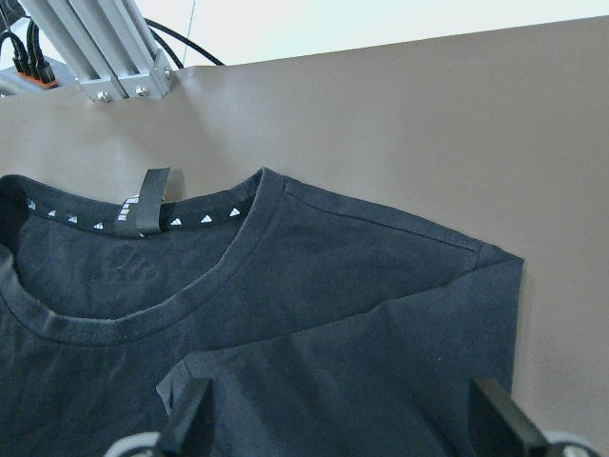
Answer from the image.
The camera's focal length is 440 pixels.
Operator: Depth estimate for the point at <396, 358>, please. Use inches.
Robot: 8.8
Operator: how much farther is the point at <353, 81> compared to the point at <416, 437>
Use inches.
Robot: 6.0
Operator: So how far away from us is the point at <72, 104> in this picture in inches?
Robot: 15.2
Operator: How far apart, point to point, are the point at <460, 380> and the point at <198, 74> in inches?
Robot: 12.5
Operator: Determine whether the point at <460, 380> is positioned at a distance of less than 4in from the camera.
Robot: no
